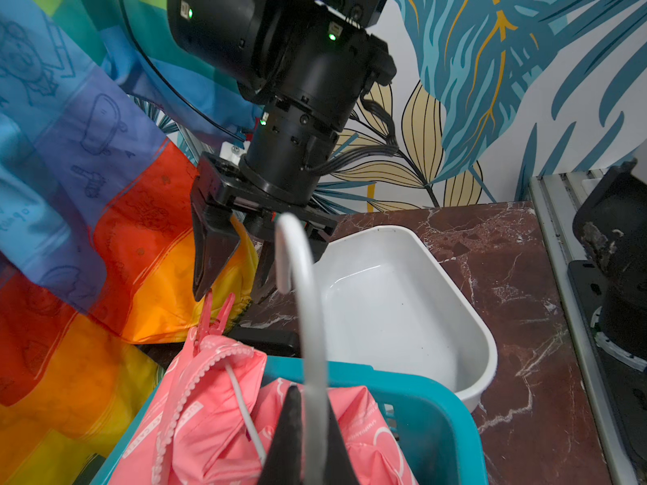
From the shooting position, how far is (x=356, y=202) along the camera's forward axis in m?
0.67

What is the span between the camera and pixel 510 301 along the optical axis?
339 millimetres

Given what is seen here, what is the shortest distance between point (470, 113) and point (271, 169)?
0.45 metres

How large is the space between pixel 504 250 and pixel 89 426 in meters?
0.50

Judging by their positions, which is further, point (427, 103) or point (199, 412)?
point (427, 103)

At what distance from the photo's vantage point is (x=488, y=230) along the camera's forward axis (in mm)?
444

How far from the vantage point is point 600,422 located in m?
0.23

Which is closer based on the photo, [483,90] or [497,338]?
[497,338]

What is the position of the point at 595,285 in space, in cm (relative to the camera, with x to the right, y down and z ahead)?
(29.3, 4.3, 31.5)

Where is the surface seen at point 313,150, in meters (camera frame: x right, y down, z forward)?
(-0.007, -0.056, 0.179)

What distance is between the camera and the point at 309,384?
7.5 cm

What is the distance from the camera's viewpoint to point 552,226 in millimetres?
410

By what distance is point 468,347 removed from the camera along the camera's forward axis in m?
0.28

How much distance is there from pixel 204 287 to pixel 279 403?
0.10 meters

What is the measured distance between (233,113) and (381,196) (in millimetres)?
434

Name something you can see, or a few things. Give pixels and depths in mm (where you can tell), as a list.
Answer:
- pink clothespin (213, 321)
- teal basket (429, 404): 176 mm
- pink jacket (208, 424): 145 mm

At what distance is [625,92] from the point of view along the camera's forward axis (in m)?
0.41
